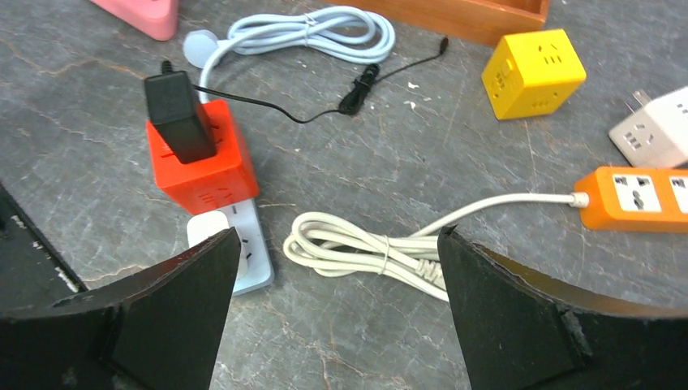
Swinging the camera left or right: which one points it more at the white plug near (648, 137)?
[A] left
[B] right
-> B
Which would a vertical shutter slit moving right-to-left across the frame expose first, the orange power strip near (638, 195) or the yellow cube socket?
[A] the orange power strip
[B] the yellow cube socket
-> A
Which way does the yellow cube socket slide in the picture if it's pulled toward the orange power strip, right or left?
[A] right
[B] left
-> A
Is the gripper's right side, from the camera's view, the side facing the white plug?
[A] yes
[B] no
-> A
